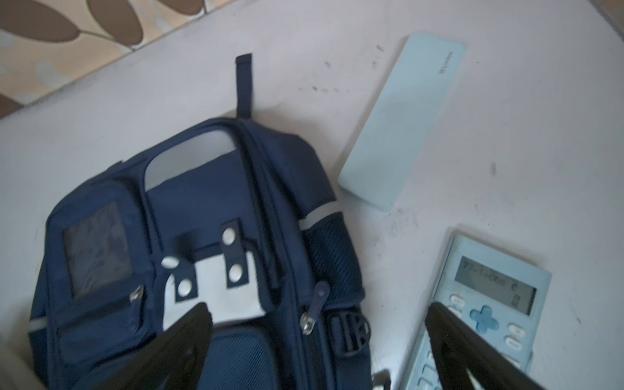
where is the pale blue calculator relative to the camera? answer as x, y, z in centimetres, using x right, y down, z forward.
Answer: (14.9, 8.5, 19.1)
